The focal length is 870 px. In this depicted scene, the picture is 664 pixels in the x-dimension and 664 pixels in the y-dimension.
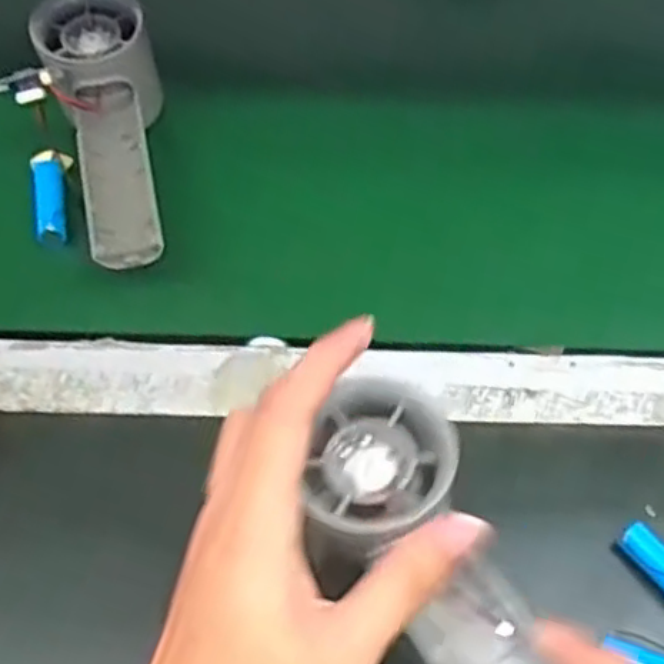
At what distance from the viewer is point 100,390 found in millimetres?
424

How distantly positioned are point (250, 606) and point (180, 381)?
0.184 meters

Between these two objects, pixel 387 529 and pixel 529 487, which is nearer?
pixel 387 529

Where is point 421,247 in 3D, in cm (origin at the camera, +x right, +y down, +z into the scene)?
(7.2, -6.3, 69.5)

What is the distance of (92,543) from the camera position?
38.8 centimetres

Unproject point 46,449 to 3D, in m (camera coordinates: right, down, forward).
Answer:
(-0.128, 0.055, 0.397)

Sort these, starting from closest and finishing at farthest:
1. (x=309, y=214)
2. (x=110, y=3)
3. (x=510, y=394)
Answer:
(x=510, y=394) → (x=110, y=3) → (x=309, y=214)

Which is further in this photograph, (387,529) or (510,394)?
(510,394)

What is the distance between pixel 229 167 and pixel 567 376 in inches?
13.79

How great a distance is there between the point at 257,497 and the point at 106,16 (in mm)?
323

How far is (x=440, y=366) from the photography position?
420mm

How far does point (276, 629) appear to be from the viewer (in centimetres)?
25.4

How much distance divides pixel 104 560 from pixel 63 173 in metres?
0.216

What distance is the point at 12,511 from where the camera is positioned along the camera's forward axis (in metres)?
0.384

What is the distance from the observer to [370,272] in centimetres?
67.5

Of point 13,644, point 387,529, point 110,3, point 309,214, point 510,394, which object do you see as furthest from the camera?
point 309,214

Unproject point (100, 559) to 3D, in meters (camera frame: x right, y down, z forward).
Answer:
(-0.104, 0.103, 0.387)

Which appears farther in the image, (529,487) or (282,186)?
(282,186)

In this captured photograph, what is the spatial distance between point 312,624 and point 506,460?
17.2 centimetres

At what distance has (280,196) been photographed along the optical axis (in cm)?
68.1

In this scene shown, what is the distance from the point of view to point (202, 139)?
0.687 meters

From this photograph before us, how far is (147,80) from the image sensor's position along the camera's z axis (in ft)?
1.628

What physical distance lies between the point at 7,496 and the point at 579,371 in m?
0.271
